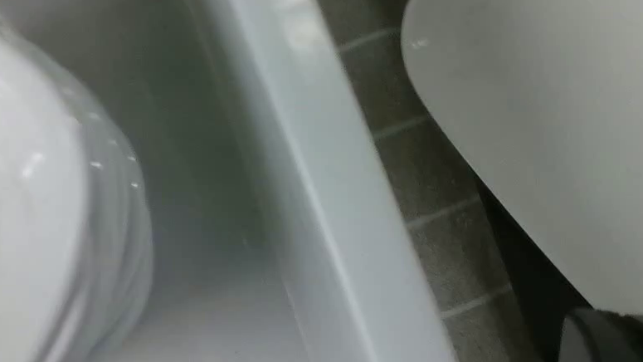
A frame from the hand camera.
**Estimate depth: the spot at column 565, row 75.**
Approximately 12.1 inches.

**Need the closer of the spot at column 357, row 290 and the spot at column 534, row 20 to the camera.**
The spot at column 357, row 290.

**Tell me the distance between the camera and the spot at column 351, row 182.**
Approximately 6.8 inches.

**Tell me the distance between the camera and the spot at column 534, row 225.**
Approximately 12.1 inches.

